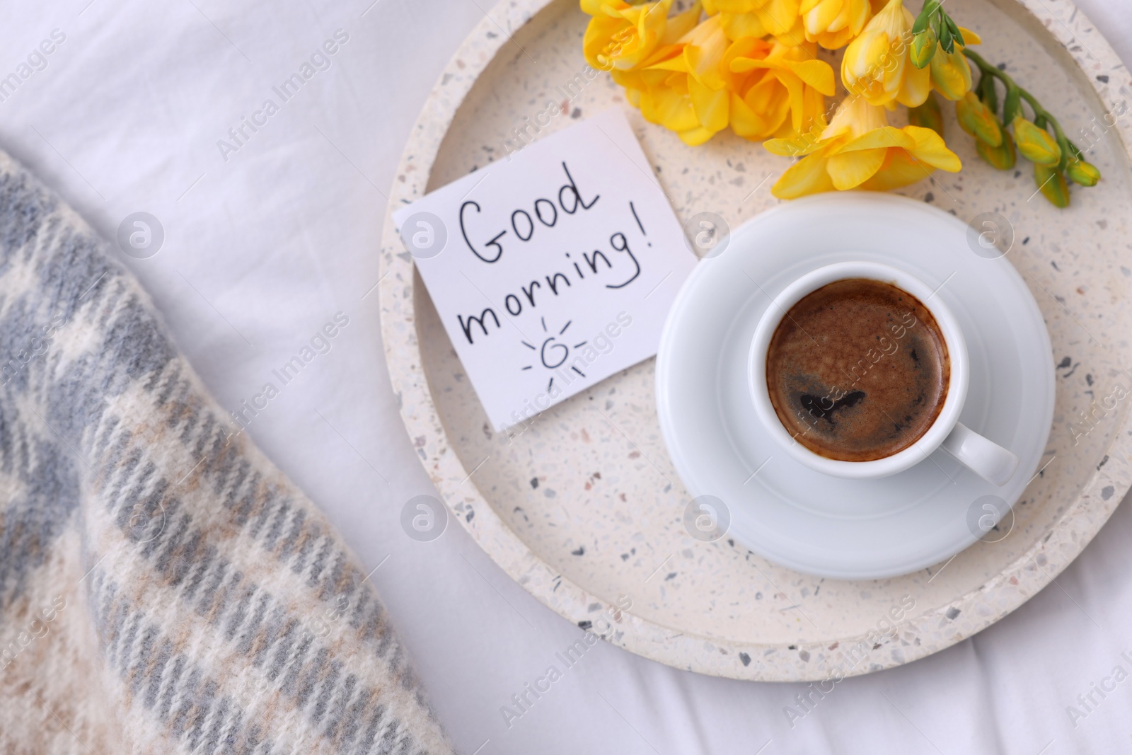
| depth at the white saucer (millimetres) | 329 |
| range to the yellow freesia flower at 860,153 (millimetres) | 311 |
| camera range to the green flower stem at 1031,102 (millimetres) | 339 |
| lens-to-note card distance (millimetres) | 362 |
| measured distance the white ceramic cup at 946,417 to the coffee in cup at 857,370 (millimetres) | 38 |
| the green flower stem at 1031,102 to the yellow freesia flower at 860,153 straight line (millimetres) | 78 |
